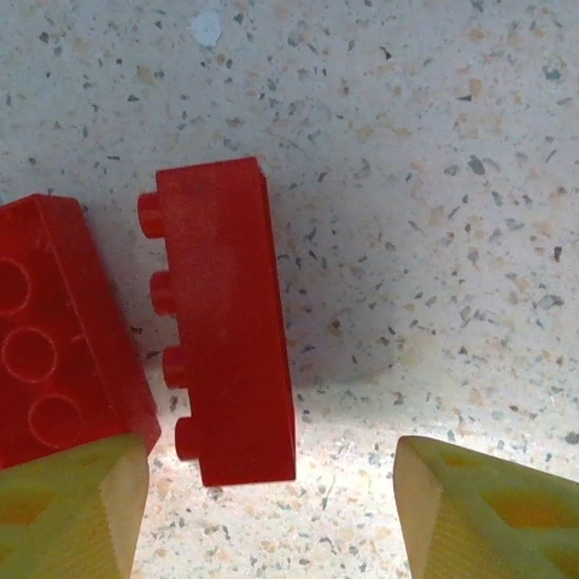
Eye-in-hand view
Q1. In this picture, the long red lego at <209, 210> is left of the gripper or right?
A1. left

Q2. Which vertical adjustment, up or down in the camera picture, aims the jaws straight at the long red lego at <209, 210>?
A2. up

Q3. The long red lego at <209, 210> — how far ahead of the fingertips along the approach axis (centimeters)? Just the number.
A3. 1.8

